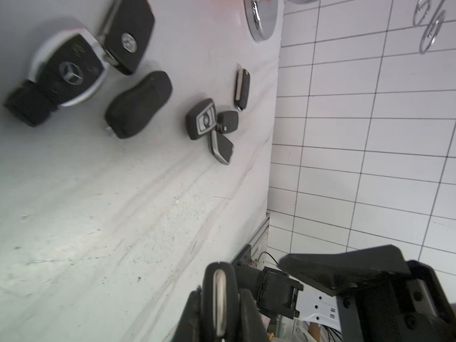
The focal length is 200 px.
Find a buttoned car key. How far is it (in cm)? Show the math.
Pixel: (200, 117)
Endpoints: (194, 106), (209, 131)
Size in pixels = sqrt((209 - 194)^2 + (131 - 106)^2) = 29 px
True size: about 4.0 cm
Distance = focal length * true size / size in pixels = 200 * 4.0 / 29 = 27.6 cm
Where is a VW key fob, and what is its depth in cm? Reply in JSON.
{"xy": [129, 22], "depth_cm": 16.6}
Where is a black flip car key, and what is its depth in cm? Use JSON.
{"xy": [243, 79], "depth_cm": 37.8}
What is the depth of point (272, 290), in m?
0.419
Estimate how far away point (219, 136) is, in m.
0.334
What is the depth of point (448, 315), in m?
0.125
